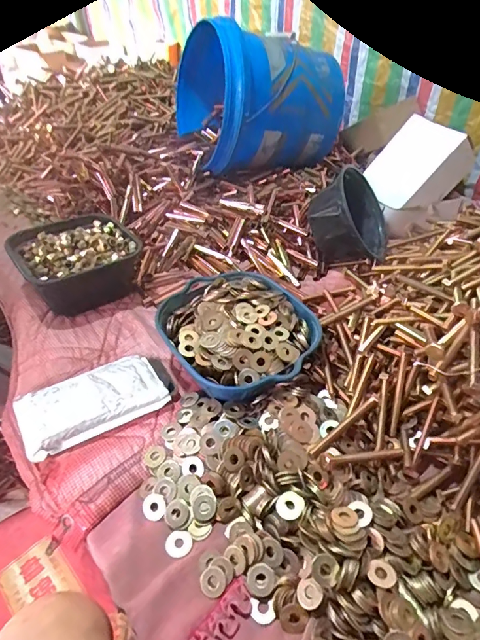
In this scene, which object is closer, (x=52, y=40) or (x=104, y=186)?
(x=104, y=186)

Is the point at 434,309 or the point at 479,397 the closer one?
the point at 479,397

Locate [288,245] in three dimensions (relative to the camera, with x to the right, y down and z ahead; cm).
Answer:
(8.6, -13.2, 75.1)

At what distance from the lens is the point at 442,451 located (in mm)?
484

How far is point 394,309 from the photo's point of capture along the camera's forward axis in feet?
1.884

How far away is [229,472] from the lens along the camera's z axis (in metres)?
0.442

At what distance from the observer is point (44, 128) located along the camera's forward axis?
1.026 metres

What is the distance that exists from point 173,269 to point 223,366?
10.96 inches

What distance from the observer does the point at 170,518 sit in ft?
1.411

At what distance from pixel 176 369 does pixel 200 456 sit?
14.3 centimetres

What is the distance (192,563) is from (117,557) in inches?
2.85

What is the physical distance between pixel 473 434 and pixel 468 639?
17.7cm

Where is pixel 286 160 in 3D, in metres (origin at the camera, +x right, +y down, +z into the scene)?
(0.094, -0.325, 0.860)

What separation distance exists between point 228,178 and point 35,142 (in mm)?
557

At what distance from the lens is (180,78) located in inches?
35.25

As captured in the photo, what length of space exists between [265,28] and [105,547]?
4.473 feet

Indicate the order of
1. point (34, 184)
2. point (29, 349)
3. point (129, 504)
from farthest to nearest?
point (34, 184)
point (29, 349)
point (129, 504)

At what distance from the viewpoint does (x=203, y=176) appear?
2.757 ft

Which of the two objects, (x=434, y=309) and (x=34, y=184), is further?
(x=34, y=184)

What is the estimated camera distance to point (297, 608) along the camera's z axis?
1.203 feet

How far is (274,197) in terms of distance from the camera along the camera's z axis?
776 mm

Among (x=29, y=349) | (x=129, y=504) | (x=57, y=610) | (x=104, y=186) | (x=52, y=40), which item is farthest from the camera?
(x=52, y=40)

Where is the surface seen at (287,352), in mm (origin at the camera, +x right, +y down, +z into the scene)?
(57, 39, 509)
